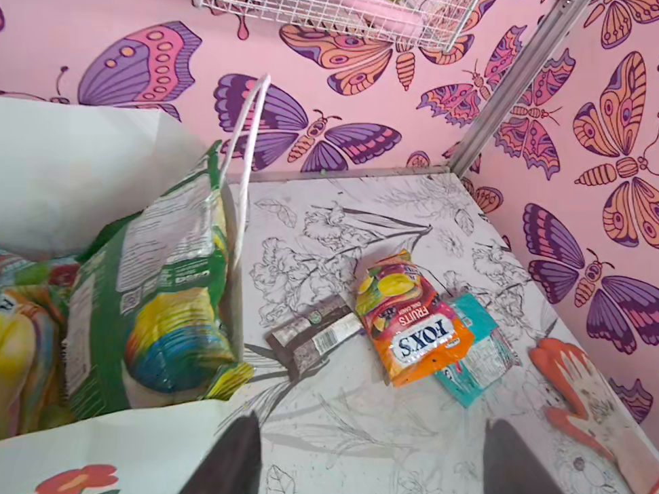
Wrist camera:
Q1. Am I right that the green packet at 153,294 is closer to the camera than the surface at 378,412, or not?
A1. Yes

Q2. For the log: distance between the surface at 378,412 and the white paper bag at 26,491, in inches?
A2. Around 15.3 in

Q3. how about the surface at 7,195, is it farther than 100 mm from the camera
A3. Yes

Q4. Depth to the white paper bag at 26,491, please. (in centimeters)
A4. Around 22.8 cm

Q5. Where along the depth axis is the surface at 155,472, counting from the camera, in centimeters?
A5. Around 25.7 cm

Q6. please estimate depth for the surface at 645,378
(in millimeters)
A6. Around 749 mm

